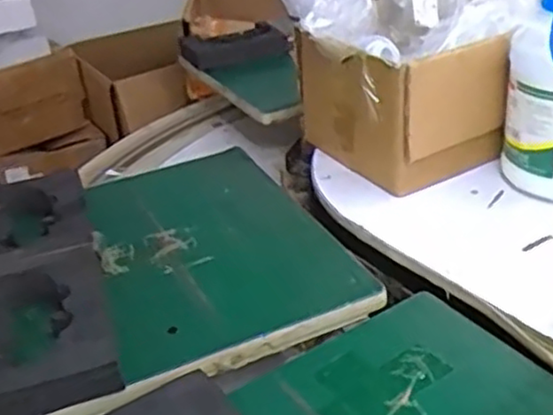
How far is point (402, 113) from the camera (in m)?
0.789
